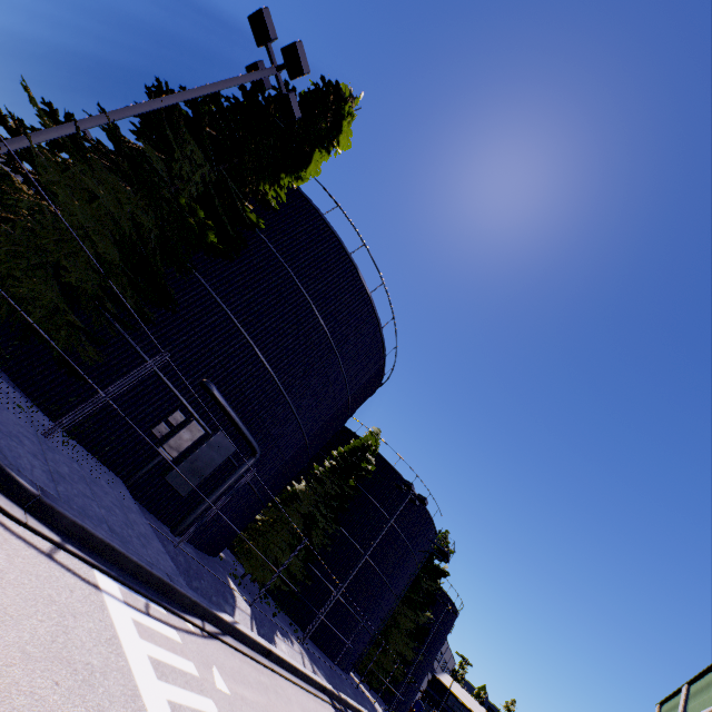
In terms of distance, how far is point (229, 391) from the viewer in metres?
13.1

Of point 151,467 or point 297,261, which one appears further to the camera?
point 297,261

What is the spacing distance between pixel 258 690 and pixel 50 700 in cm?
626

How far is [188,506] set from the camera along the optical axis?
42.0 feet

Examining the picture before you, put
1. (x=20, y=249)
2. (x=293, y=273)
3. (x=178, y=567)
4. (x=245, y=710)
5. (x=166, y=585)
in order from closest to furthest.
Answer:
1. (x=245, y=710)
2. (x=166, y=585)
3. (x=20, y=249)
4. (x=178, y=567)
5. (x=293, y=273)

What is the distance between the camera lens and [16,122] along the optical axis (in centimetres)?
673

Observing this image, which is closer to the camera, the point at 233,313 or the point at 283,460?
the point at 233,313

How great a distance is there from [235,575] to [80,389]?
10.7 m

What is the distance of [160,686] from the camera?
4551mm

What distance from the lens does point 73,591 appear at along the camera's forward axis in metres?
4.59

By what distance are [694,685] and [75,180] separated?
42.8 metres

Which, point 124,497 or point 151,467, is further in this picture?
point 151,467

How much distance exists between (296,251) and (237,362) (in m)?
5.24

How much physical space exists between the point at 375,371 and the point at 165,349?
1064 centimetres

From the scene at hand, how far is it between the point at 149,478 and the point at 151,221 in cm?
800

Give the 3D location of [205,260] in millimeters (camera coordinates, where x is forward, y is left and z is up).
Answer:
(13148, 5568, 3513)

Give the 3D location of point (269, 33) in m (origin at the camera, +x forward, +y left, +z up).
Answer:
(9.23, 2.24, 8.35)

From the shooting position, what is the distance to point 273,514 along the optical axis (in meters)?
19.4

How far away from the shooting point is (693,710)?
22969 mm

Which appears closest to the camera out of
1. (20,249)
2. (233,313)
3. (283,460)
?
(20,249)

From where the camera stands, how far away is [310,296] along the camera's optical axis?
1505 cm

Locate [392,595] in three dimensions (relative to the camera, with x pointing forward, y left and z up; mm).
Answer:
(28078, -2852, -18909)

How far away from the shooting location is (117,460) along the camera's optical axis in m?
11.0
